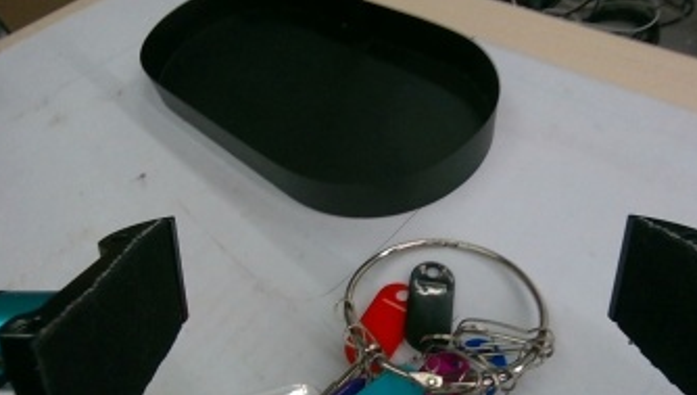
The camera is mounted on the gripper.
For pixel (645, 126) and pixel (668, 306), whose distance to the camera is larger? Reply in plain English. In this photo, of pixel (645, 126) and pixel (668, 306), the more distant one is pixel (645, 126).
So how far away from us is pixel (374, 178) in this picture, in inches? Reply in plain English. Looking through the camera, pixel (374, 178) is about 10.7 in away.
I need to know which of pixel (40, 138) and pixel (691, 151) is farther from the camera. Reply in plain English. Of pixel (40, 138) and pixel (691, 151), the one farther from the camera is pixel (40, 138).
